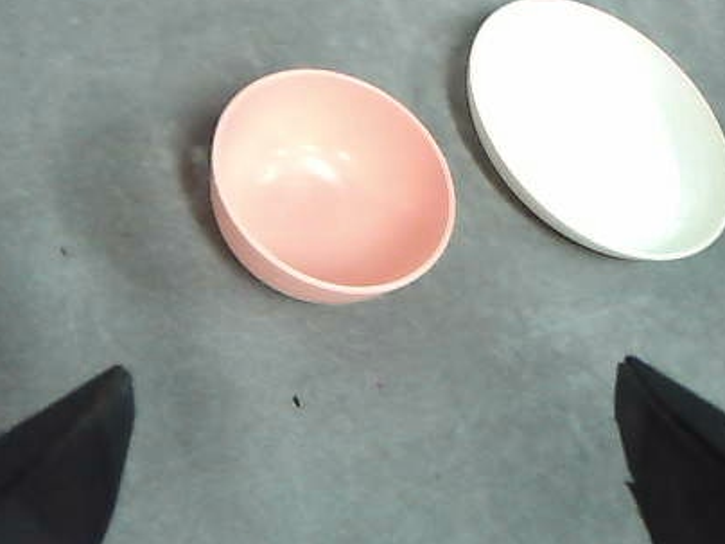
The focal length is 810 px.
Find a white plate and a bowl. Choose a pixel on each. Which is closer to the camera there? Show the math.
White plate: at (598, 130), depth ≈ 55.3 cm
Bowl: at (334, 196), depth ≈ 43.2 cm
Comparison: 43.2 < 55.3
Answer: bowl
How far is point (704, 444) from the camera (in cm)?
9.3
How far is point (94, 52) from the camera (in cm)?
42.2
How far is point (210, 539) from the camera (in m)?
0.329
